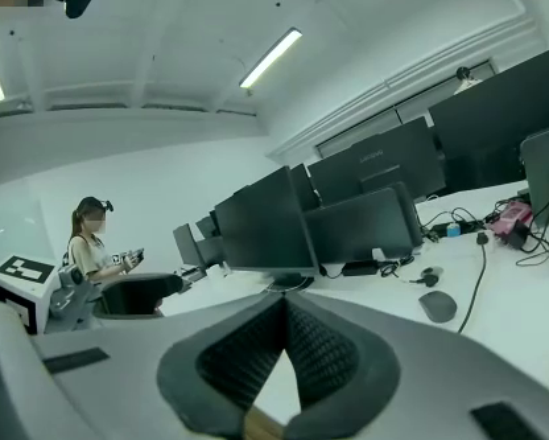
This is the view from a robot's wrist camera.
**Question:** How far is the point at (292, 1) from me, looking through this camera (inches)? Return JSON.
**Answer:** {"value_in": 67.3}

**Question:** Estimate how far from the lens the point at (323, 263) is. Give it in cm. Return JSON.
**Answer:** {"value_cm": 87.6}

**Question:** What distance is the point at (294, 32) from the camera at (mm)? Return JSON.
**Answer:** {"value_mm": 1746}

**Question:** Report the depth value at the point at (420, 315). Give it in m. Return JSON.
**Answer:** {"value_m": 0.371}

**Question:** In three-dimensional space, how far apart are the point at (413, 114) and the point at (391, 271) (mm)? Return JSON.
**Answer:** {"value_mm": 3592}

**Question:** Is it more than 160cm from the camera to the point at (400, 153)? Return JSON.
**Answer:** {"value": false}

